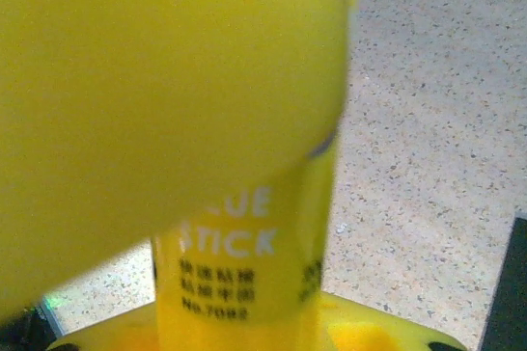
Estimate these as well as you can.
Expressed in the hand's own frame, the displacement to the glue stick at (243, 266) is 1 millimeter to the left, 43 millimeters up and 36 millimeters back.
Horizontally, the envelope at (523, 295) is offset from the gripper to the right.
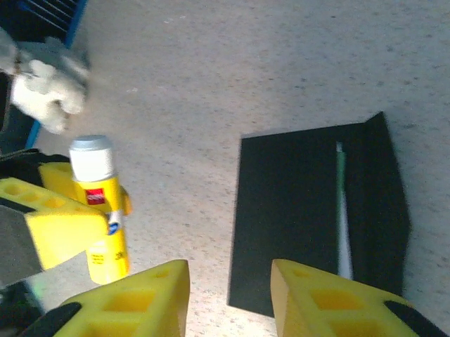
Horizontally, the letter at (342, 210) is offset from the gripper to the right.
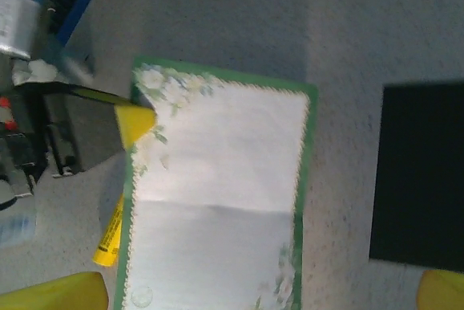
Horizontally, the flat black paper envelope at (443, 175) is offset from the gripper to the right.
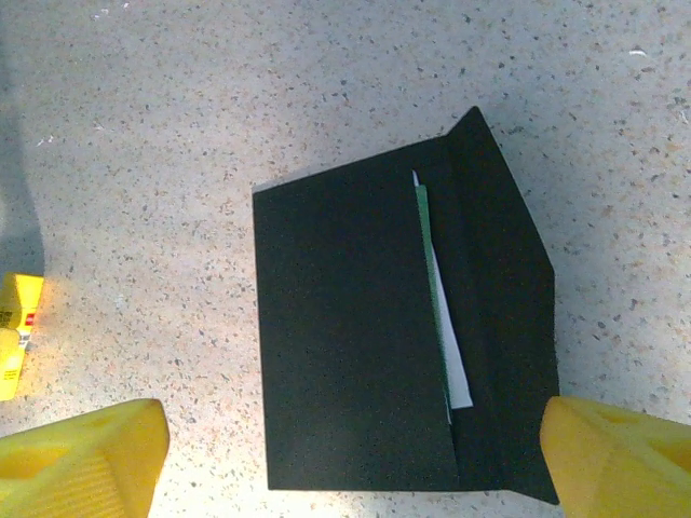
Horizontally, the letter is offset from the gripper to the right.
